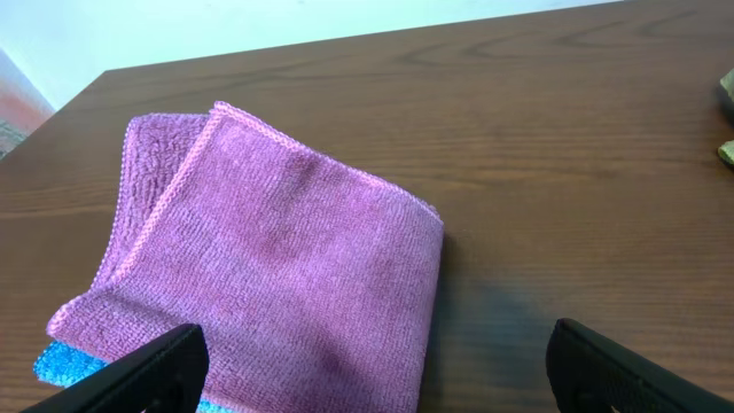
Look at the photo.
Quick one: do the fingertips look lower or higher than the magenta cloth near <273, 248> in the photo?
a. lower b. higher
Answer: a
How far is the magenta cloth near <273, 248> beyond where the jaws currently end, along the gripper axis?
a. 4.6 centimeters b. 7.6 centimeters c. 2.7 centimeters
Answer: b
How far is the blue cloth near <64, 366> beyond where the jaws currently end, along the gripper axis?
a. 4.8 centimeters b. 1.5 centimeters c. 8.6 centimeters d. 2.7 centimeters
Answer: a
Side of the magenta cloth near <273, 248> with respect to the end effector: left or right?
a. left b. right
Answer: a
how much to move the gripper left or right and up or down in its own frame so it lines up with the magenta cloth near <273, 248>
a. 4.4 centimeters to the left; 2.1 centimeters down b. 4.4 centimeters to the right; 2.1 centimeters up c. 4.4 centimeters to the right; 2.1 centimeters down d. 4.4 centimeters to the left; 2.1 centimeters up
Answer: a
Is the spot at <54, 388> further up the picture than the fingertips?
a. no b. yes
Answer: a
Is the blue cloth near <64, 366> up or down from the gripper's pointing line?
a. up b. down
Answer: b
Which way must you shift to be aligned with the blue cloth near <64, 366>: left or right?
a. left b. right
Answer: a
